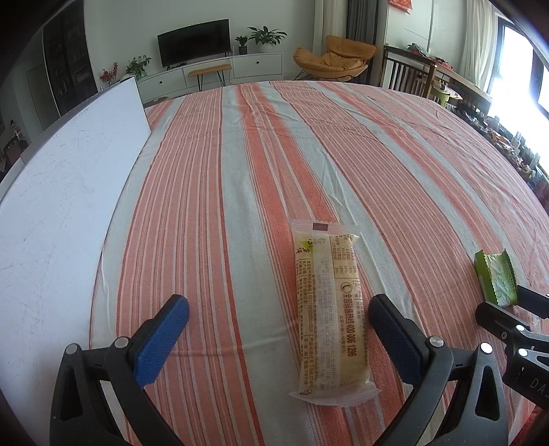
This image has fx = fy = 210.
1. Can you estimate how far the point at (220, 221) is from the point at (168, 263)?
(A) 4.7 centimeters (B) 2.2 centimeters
A
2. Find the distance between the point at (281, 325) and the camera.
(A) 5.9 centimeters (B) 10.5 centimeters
B
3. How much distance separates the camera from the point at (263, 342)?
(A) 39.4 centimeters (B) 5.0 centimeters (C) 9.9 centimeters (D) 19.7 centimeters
C
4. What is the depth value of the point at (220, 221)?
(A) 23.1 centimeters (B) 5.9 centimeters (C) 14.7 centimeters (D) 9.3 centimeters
C
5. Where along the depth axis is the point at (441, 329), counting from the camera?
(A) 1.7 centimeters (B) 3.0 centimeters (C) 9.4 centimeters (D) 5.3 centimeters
C
